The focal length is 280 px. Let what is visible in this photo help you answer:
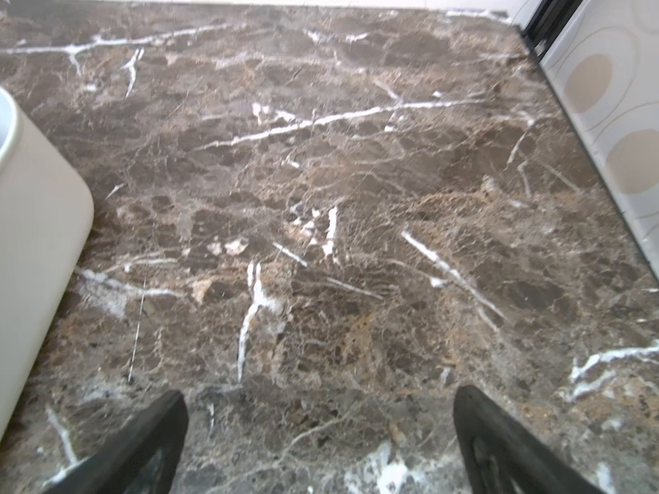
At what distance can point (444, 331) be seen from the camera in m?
0.182

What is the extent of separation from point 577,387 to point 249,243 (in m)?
0.225

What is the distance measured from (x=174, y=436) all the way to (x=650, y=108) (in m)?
0.437

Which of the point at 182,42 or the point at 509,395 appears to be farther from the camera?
the point at 182,42

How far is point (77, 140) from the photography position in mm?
230

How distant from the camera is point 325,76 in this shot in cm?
28.2

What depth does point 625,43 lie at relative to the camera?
0.955ft

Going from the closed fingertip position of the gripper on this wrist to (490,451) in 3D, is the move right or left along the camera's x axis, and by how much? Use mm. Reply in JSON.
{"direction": "right", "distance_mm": 48}

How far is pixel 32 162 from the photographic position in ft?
0.473

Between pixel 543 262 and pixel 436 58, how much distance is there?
0.229 m

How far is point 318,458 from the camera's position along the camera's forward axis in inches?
5.89

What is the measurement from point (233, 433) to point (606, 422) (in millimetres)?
214

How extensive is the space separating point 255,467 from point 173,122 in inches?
10.11

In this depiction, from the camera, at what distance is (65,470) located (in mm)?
140

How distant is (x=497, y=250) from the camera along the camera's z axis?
0.209m

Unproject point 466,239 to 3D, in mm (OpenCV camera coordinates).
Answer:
(102, -5, 211)

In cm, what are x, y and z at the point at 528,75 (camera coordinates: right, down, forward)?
(21.0, -17.1, 29.8)

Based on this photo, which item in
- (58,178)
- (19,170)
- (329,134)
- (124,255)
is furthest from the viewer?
(329,134)

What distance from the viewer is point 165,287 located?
0.598 feet

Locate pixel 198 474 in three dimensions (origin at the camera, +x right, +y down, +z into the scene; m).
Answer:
(-0.069, 0.111, 0.143)

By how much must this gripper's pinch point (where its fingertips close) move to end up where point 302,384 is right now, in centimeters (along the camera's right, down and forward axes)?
(-1.2, 2.6, 6.9)

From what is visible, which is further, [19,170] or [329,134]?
[329,134]

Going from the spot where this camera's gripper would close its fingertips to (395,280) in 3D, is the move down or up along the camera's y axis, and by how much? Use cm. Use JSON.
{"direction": "up", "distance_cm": 2.8}

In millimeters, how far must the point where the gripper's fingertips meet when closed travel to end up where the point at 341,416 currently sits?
76

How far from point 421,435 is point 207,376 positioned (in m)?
0.126

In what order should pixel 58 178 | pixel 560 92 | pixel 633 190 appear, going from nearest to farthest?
pixel 58 178 → pixel 633 190 → pixel 560 92

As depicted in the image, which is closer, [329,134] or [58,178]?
[58,178]
